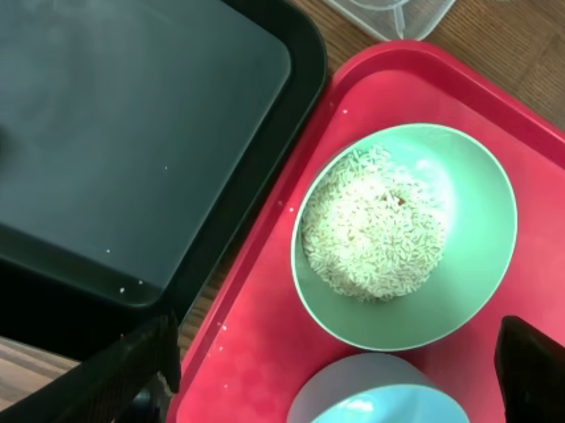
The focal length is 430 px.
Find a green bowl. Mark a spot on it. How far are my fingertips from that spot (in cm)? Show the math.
Where the fingertips would meet: at (336, 338), depth ≈ 9.5 cm
Green bowl: at (391, 325), depth ≈ 24.1 cm
Ahead = object depth - fingertip depth = 24.1 - 9.5 = 14.6 cm
Right of the fingertips ≈ 2.9 cm
Down from the fingertips ≈ 4.5 cm
Total distance = sqrt(ahead^2 + right^2 + down^2) = sqrt(14.6^2 + 2.9^2 + 4.5^2) = 15.6 cm
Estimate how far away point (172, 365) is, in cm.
9.3
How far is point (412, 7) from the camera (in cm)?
22.4
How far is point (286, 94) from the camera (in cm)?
21.9
